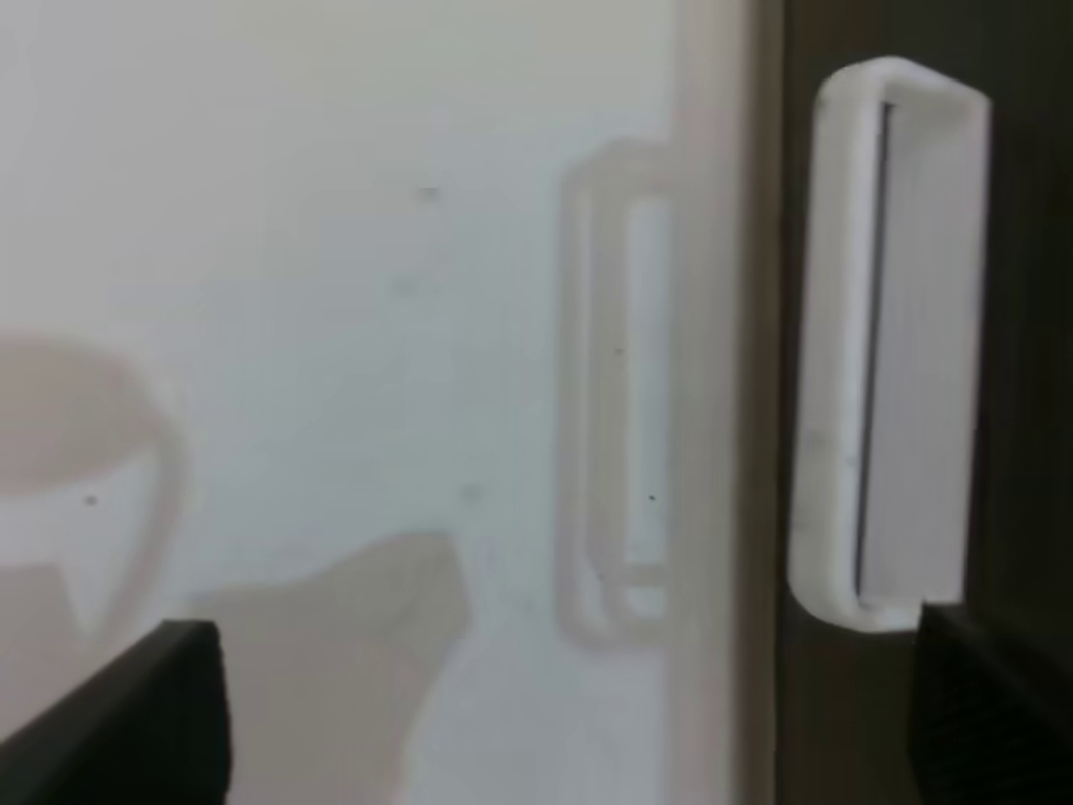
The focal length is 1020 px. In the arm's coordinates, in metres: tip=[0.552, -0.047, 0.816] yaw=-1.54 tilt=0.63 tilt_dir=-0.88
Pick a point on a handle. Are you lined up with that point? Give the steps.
Handle: pixel (869, 96)
Spot straight below the gripper: (305, 549)
Gap right in the image ≈ 0.081 m
Gap up in the image ≈ 0.084 m
Image right, in the arm's axes = (cos(yaw), sin(yaw)) = (cos(-1.54), sin(-1.54)) = (0.031, -1.000)
Image up, in the arm's axes = (-sin(yaw), cos(yaw)) = (1.000, 0.031)
Move = gap right × image right + gap up × image up = 0.081 × (0.031, -1.000) + 0.084 × (1.000, 0.031) = (0.087, -0.078) m
Goal = tip + move = (0.552, -0.047) + (0.087, -0.078) = (0.639, -0.125) m
Length of the move = √(0.087² + (-0.078)²) = 0.117 m
Lined up (within 0.02 m)? 0.117 ≥ 0.02, so no
